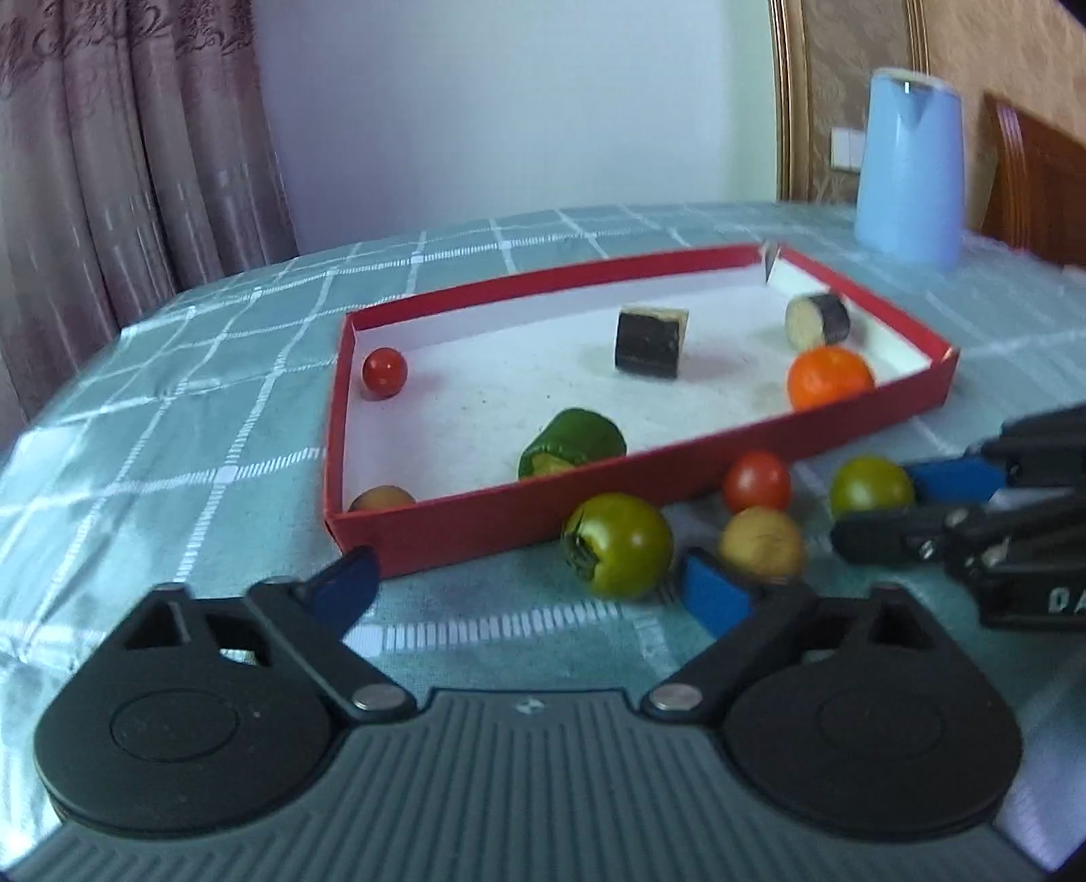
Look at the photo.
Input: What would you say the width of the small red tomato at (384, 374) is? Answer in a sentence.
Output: The small red tomato at (384, 374) measures 2.6 centimetres across.
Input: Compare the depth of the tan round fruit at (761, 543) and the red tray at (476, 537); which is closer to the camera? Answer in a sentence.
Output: Of the tan round fruit at (761, 543) and the red tray at (476, 537), the camera is closer to the tan round fruit.
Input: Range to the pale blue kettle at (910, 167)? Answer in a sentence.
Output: The pale blue kettle at (910, 167) has a depth from the camera of 40.5 centimetres.
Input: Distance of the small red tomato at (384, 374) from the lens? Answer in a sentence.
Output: Measured from the camera, the small red tomato at (384, 374) is 27.0 centimetres away.
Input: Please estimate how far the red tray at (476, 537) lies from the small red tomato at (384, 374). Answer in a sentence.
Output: Measured in 3D, the distance from the red tray at (476, 537) to the small red tomato at (384, 374) is 13.5 centimetres.
